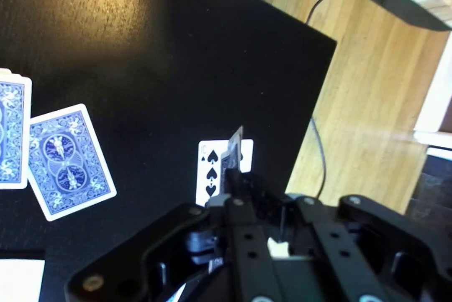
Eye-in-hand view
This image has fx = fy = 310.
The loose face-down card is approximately 6.2 centimeters in width.
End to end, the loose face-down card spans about 8.9 centimeters.
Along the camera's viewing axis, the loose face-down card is 26.8 centimeters out.
